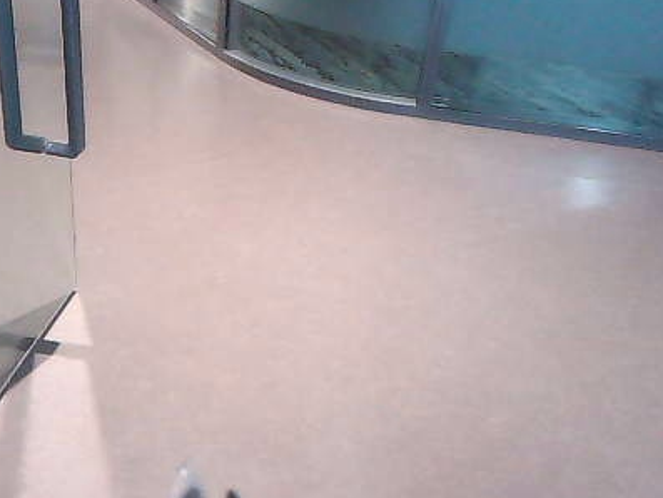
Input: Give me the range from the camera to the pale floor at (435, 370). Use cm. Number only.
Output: 157.1
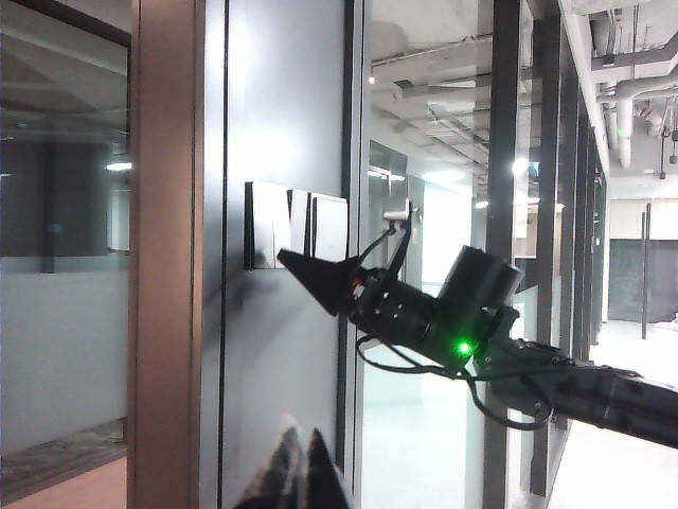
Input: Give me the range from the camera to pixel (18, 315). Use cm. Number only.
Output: 257.5
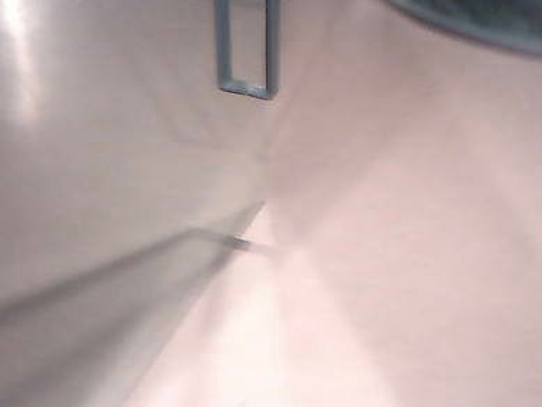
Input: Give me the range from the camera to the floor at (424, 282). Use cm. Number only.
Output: 150.9
